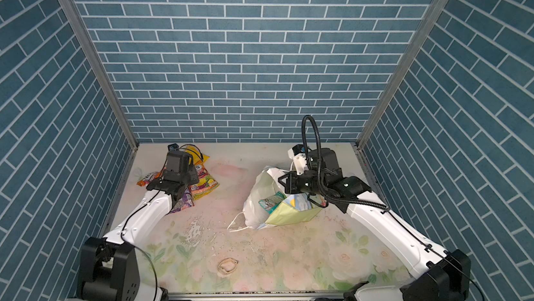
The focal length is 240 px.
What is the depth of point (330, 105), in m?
1.108
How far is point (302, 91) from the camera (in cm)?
105.6
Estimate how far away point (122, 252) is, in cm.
43.0
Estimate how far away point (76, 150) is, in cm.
83.2
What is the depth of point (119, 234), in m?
0.464
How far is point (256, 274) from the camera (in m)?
0.833
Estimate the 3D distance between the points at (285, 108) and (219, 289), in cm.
80.3
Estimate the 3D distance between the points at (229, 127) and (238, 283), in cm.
72.1
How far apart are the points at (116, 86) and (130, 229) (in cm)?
79.1
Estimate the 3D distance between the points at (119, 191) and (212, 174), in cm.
44.3
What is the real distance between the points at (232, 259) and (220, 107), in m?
0.666
